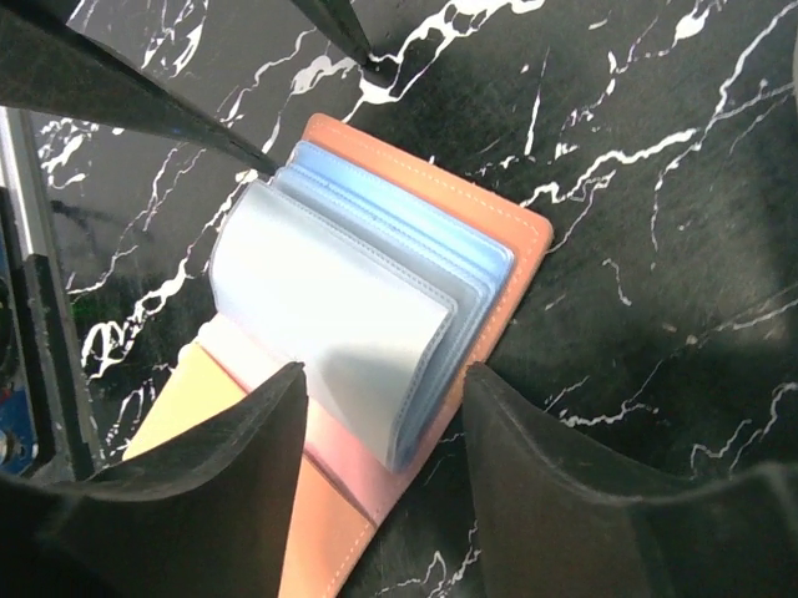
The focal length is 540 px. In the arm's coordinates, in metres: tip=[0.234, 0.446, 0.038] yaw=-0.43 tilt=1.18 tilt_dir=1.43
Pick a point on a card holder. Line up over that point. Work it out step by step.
Card holder: at (313, 292)
Going straight down, the gripper lands at: (383, 373)
Error right in the image ≈ -0.020 m
Error up in the image ≈ 0.025 m
Image right, in the arm's axes = (cos(yaw), sin(yaw)) = (cos(-0.43), sin(-0.43)) = (0.909, -0.417)
Image up, in the arm's axes = (-sin(yaw), cos(yaw)) = (0.417, 0.909)
Move = error right × image right + error up × image up = -0.020 × (0.909, -0.417) + 0.025 × (0.417, 0.909) = (-0.008, 0.031) m
Target = tip + move = (0.234, 0.446) + (-0.008, 0.031) = (0.226, 0.477) m
Distance to move = √((-0.008)² + 0.031²) = 0.032 m
Lined up to begin with (within 0.02 m)? 0.032 ≥ 0.02, so no
